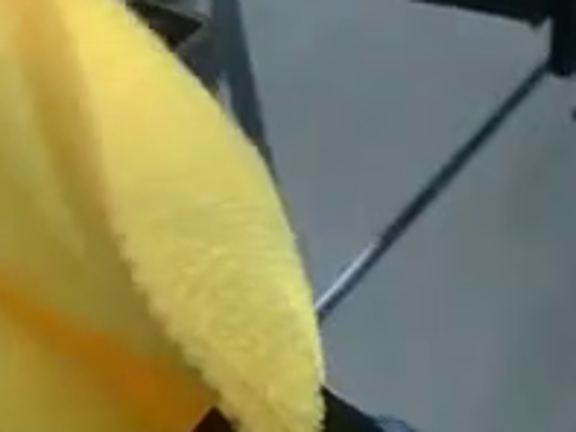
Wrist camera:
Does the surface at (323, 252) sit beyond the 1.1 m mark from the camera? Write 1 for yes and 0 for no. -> 1
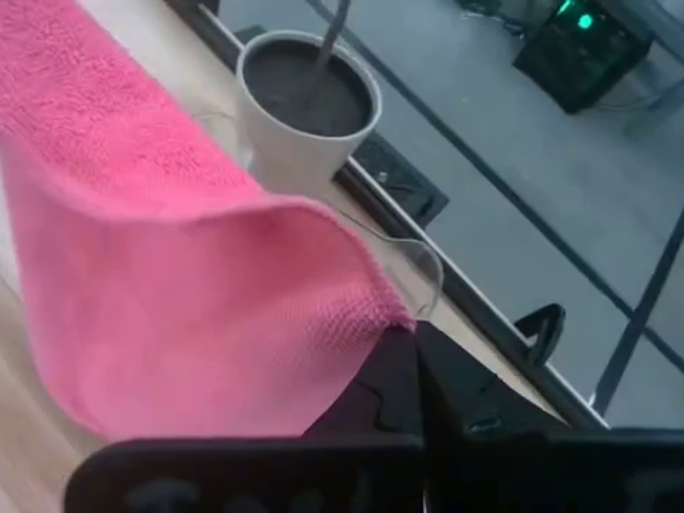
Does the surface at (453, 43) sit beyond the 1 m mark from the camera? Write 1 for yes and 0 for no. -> 1
